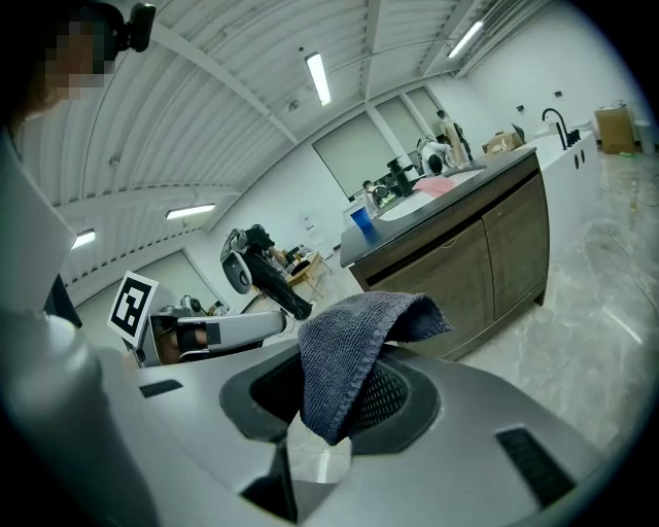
From the dark blue-grey cloth located at x=356, y=345 to the spot at pixel x=290, y=234 it is 396.0 cm.
The depth of the dark blue-grey cloth located at x=356, y=345 is 6.9 cm.
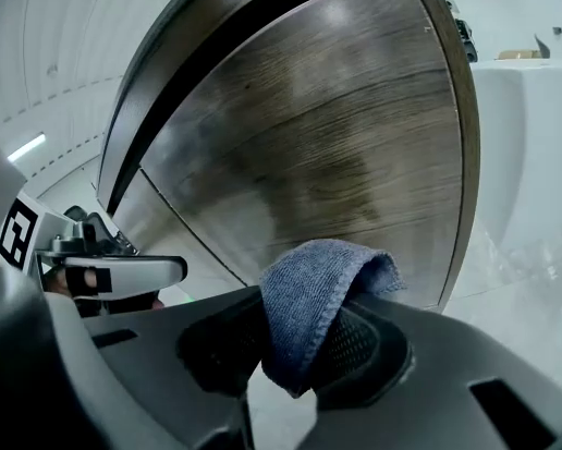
From the folded blue cloth located at x=309, y=302 to the spot at pixel x=194, y=213 it is 22.2 cm.
The depth of the dark wood cabinet doors located at x=315, y=134 is 11.6 cm.
